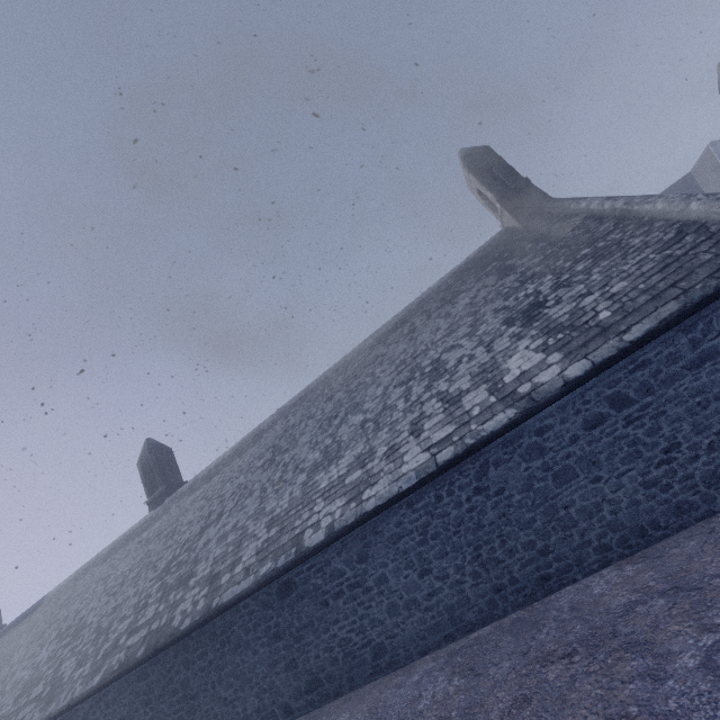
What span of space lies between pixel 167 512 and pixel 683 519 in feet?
68.2

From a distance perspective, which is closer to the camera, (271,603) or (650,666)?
(650,666)

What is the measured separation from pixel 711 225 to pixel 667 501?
214 inches

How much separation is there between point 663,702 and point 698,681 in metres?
0.38

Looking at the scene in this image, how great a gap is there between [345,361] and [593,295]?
10052 millimetres

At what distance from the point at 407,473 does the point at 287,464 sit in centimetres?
577

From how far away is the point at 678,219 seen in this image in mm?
7836

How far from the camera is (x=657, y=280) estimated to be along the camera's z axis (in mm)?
7066

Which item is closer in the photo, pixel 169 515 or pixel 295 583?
pixel 295 583

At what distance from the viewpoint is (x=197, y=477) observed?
18.8 metres

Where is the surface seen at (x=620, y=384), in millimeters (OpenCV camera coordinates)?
(4759, 442, 6578)

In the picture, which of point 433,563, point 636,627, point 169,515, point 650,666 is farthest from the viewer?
point 169,515

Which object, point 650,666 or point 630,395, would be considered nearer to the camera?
point 650,666

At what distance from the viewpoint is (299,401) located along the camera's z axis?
1667cm

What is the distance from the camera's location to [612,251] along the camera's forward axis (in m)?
8.63

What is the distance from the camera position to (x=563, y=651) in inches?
192

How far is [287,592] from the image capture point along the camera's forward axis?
8.70 m

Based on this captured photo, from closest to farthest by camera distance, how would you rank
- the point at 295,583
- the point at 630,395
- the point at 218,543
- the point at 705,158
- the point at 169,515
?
1. the point at 630,395
2. the point at 295,583
3. the point at 218,543
4. the point at 169,515
5. the point at 705,158

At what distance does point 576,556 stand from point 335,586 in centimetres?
505

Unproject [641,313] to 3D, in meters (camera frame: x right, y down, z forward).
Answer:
(5.29, -0.88, 6.76)

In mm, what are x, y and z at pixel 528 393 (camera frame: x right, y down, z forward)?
(3393, 669, 7262)

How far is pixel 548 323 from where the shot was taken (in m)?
8.36

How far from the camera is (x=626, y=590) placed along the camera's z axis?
532 cm
